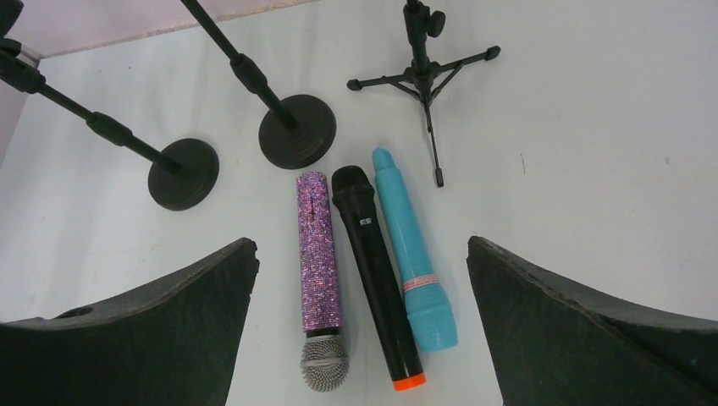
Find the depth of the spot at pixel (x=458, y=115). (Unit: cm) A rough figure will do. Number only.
45
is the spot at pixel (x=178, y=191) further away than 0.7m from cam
no
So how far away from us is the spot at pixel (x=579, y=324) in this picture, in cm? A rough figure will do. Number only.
7
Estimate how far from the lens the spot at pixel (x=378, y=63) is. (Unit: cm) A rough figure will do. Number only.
51
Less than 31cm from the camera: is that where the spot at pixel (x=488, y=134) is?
no
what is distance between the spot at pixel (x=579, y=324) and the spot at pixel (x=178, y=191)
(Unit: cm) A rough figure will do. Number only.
53
